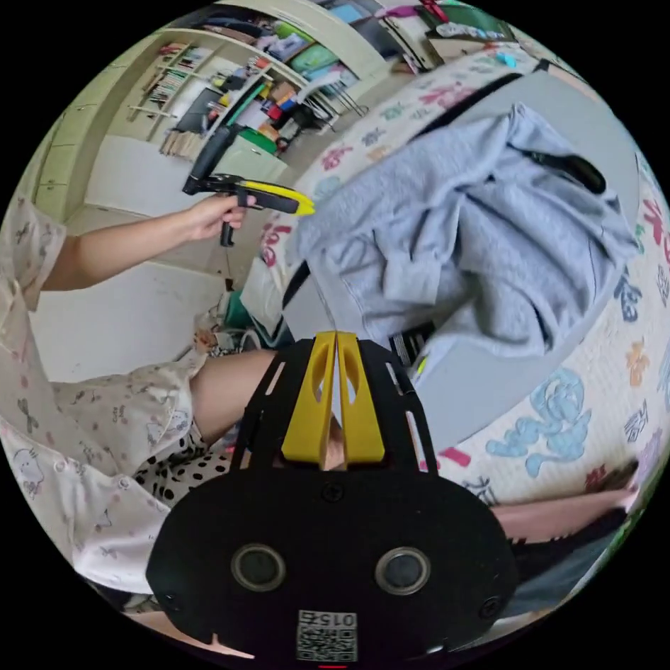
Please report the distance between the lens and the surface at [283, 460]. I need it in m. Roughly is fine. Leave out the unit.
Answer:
0.06
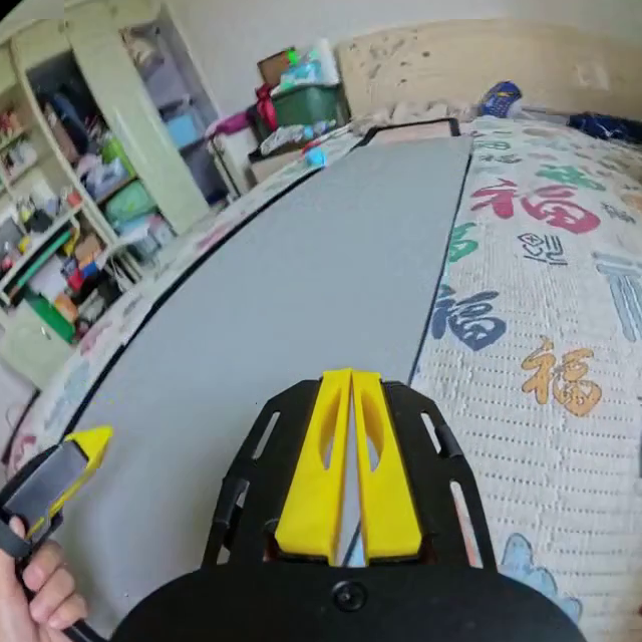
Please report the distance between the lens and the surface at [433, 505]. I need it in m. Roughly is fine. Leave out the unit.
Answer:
0.06
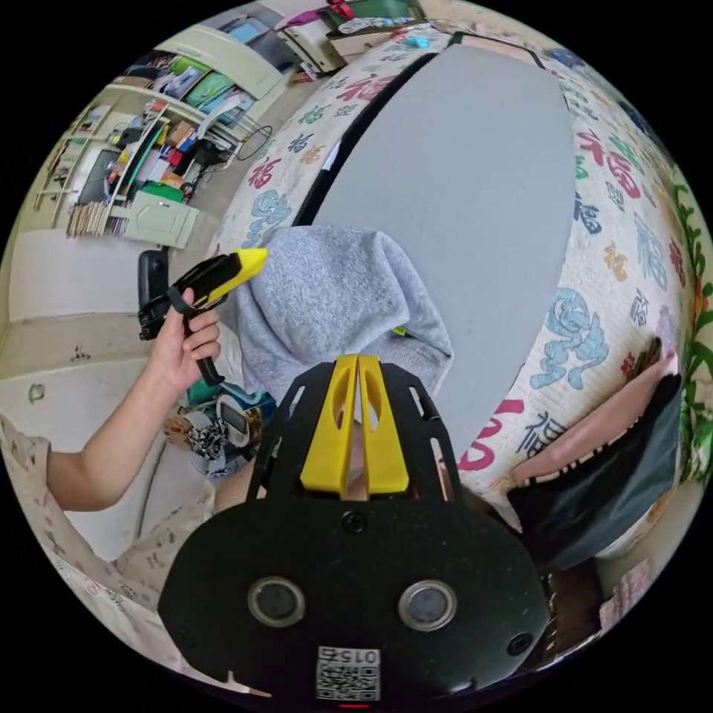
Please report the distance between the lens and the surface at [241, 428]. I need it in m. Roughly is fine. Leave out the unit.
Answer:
0.82
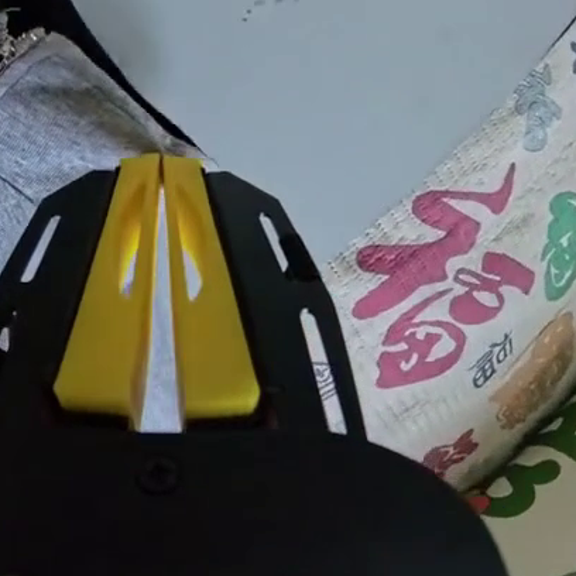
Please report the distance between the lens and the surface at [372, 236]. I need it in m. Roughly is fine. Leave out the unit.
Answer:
0.36
